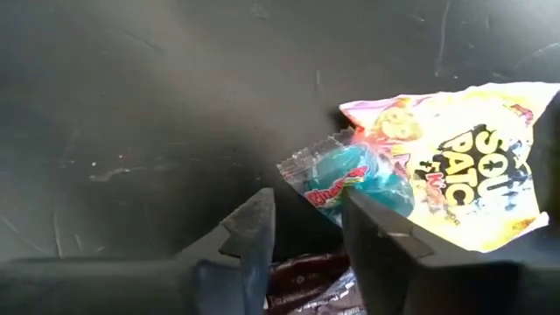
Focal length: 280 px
Looking at the image, is the yellow packet near x=463, y=166 situated on the gripper's left or right?
Right
Looking at the image, is the blue sweet near x=355, y=178 situated on the gripper's left or right?
Right
What vertical jog, in the gripper frame, puts the fingertips in line with the blue sweet near x=355, y=178?
Up by 1.4 cm
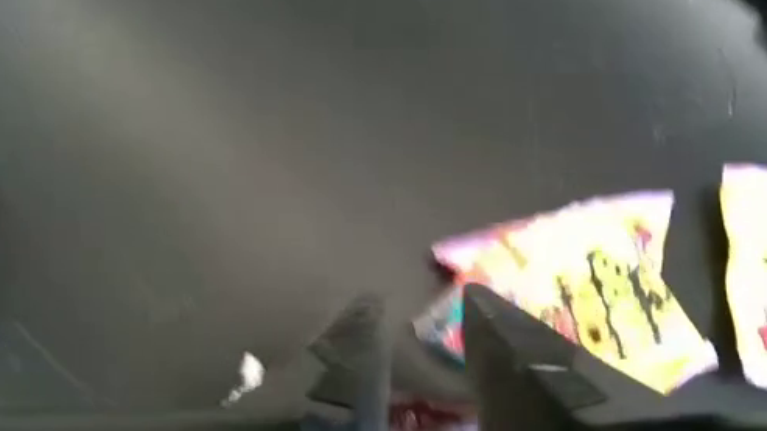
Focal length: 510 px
Looking at the image, is the yellow wrapped candy near x=582, y=299 situated on the gripper's left or right?
Right
